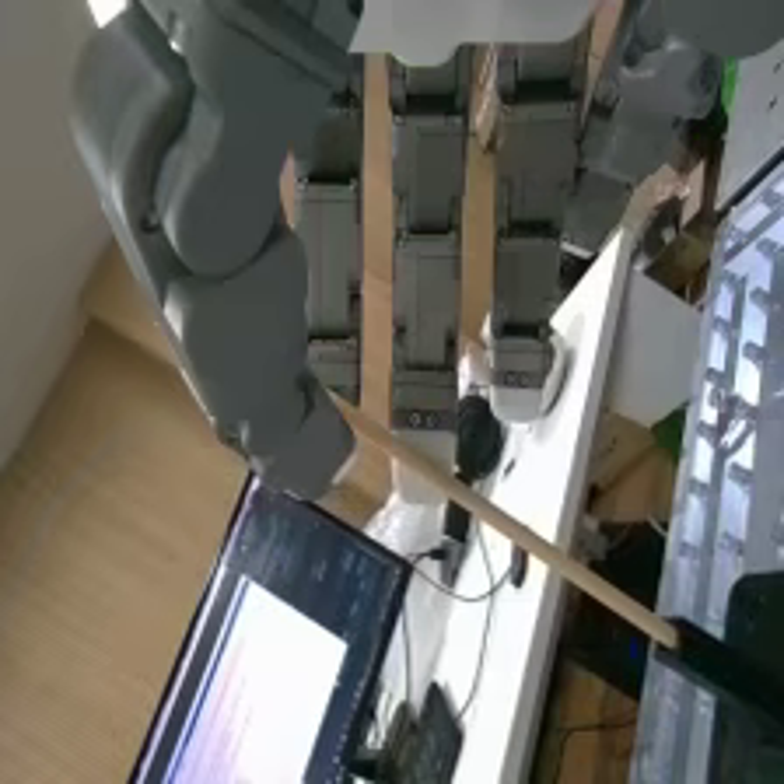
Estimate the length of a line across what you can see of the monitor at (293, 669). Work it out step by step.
Real size ≈ 32.2 cm
Endpoints: (189, 629), (368, 699)
Size in pixels = √((368 - 189)² + (699 - 629)²) = 192 px
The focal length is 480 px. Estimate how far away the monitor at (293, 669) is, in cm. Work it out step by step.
Distance from the camera = focal length · real size / size in pixels = 480 · 32.2 / 192 = 80.5 cm
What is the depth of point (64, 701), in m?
2.14
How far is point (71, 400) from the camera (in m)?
2.41
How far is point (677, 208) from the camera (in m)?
1.78
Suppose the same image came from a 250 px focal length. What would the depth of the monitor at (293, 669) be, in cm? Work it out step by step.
Distance from the camera = focal length · real size / size in pixels = 250 · 32.2 / 192 = 41.9 cm
